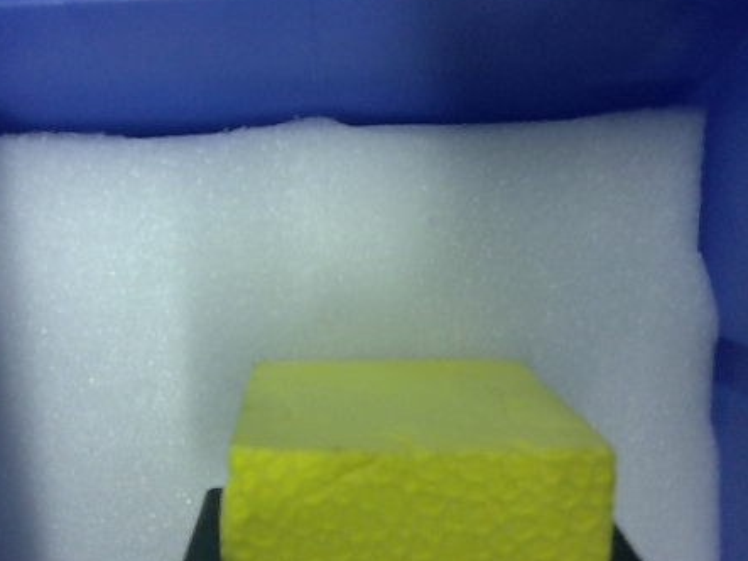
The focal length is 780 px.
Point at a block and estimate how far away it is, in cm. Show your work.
Position in the image: (419, 499)
Opposite edges: (220, 505), (613, 505)
Span in pixels = 613 - 220 = 393 px
True span ~ 5.7 cm
Distance = focal length * true span / span in pixels = 780 * 5.7 / 393 = 11.3 cm
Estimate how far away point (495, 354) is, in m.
0.178
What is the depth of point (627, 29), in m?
0.150
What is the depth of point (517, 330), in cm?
17.7
